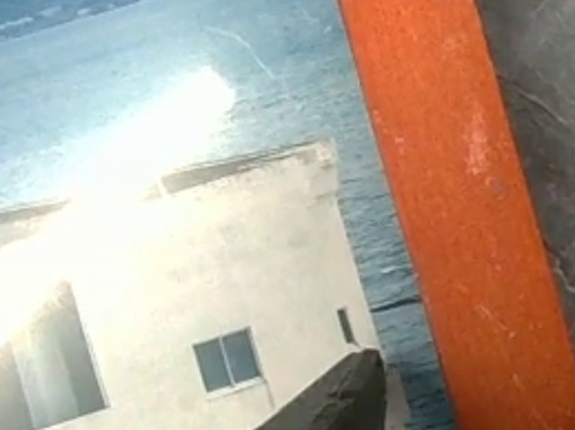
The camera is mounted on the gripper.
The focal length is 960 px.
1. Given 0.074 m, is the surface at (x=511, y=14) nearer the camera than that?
no
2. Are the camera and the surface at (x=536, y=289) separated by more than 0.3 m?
no
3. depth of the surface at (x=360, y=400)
approximately 0.126 m
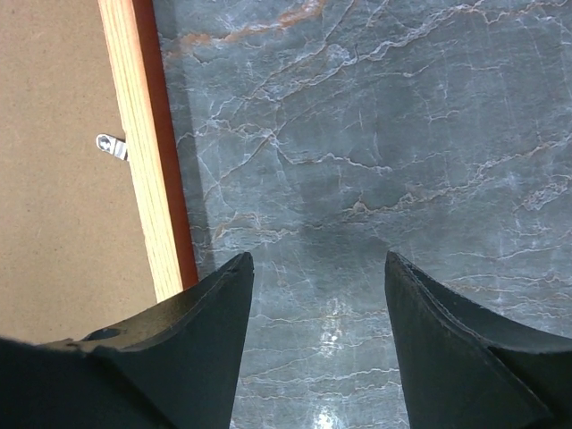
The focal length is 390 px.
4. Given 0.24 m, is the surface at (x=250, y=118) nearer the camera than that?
yes
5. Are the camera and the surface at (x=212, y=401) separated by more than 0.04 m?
yes
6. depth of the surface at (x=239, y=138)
approximately 0.183 m
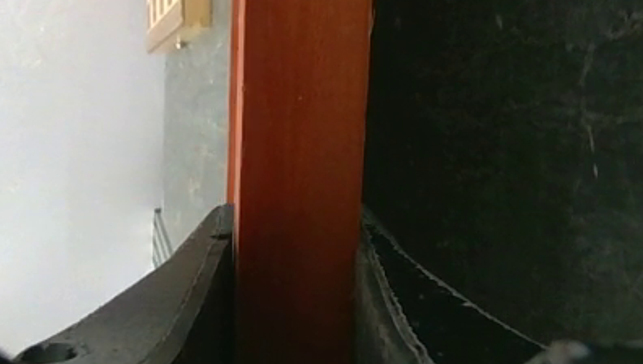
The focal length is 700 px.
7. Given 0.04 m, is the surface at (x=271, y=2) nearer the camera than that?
no
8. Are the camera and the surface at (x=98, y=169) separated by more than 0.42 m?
yes
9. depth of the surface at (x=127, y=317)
approximately 0.085 m
